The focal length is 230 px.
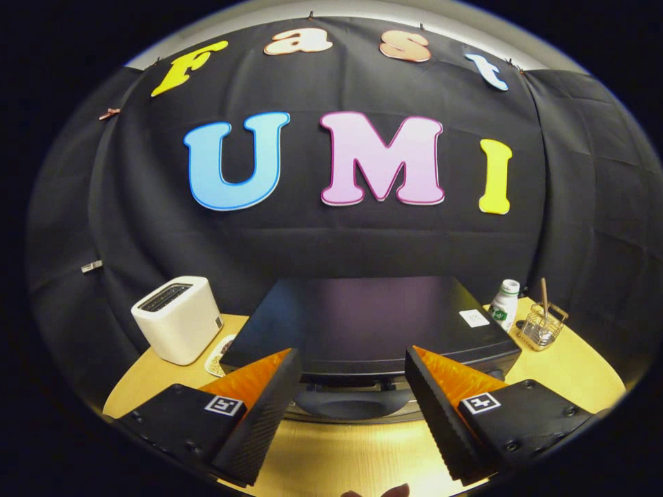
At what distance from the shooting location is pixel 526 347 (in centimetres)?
32.8

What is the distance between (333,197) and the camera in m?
0.606

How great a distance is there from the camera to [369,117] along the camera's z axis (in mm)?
537

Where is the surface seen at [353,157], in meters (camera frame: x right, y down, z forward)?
(0.054, -0.289, 0.574)

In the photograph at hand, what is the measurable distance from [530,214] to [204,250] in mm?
1180

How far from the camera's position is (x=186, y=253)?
619mm

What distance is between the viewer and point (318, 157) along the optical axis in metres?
0.574

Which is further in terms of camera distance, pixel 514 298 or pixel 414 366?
pixel 514 298

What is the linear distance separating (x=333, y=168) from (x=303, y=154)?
0.096 metres

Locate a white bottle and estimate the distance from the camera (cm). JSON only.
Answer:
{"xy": [505, 304], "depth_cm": 31.9}

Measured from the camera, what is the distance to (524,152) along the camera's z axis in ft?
1.792

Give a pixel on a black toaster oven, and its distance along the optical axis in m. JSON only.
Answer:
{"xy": [364, 324], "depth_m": 0.248}

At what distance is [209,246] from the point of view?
2.046 feet

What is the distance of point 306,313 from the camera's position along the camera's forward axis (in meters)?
0.281

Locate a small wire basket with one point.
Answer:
(542, 328)

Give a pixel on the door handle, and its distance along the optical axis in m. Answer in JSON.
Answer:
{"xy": [353, 400], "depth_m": 0.149}

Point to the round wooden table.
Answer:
(571, 376)

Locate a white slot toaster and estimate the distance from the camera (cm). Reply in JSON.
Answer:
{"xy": [179, 319], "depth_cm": 37.2}

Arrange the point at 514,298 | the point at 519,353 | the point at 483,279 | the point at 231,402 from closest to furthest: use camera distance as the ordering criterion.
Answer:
the point at 231,402, the point at 519,353, the point at 514,298, the point at 483,279

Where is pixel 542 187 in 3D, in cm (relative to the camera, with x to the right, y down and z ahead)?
(85.5, -31.1, 59.1)

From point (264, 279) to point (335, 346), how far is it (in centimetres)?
49.5

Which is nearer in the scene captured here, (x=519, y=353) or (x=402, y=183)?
(x=519, y=353)

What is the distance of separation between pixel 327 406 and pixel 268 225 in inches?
21.71
